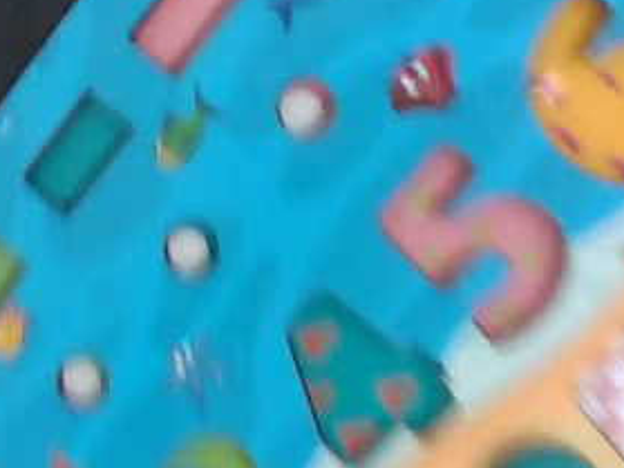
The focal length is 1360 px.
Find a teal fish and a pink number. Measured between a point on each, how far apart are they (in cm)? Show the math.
Teal fish: pixel (182, 133), depth ≈ 28.2 cm
Pink number: pixel (441, 240), depth ≈ 27.2 cm
Offset across the image ≈ 5.7 cm
Depth offset = 28.2 − 27.2 = 1.0 cm
Distance = √(offset across the image² + depth offset²) = √(5.7² + 1.0²) = 5.8 cm
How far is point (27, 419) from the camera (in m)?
0.293
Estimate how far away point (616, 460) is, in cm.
26.8
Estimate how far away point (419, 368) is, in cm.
27.5
